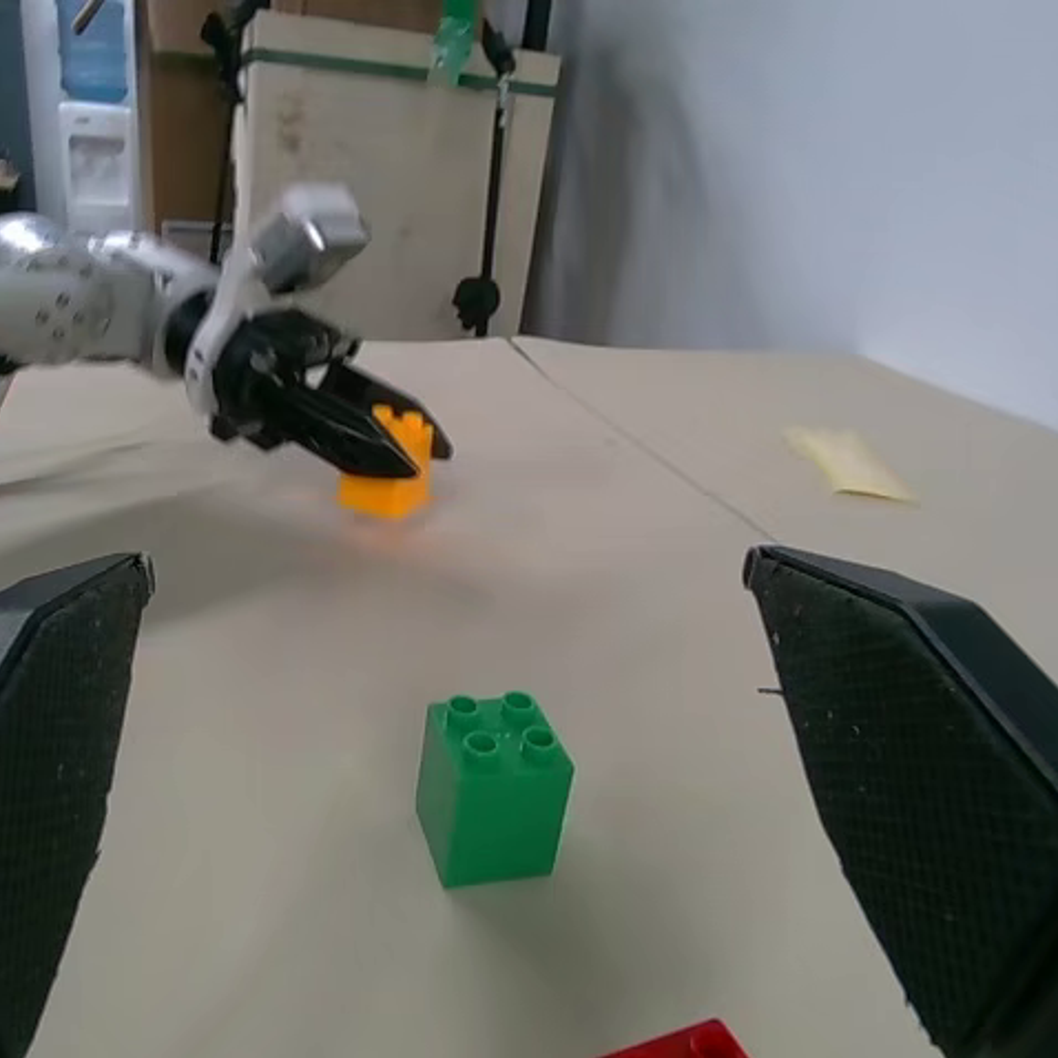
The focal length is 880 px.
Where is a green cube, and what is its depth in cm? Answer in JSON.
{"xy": [496, 789], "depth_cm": 22.2}
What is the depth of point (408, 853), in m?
0.240
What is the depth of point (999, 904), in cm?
6.3
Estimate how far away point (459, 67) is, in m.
1.207
